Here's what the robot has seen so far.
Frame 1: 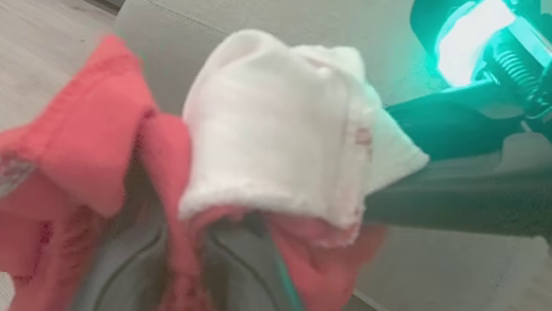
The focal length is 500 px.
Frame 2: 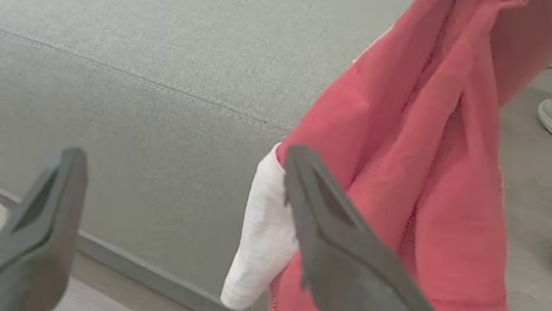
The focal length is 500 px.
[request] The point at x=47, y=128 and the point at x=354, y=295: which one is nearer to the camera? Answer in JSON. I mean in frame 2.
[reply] {"answer": "point at x=354, y=295"}
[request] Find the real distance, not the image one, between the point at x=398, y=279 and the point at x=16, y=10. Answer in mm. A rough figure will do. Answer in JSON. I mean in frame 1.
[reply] {"answer_mm": 1181}
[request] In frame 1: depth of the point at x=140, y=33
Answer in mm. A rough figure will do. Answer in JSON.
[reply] {"answer_mm": 634}
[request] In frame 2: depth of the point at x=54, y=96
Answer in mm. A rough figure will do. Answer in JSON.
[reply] {"answer_mm": 499}
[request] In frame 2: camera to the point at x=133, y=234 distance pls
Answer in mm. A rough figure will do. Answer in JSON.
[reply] {"answer_mm": 559}
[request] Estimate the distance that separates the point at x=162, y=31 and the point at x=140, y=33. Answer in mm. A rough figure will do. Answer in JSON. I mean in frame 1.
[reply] {"answer_mm": 39}
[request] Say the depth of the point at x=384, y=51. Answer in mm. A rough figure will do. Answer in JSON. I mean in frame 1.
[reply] {"answer_mm": 547}
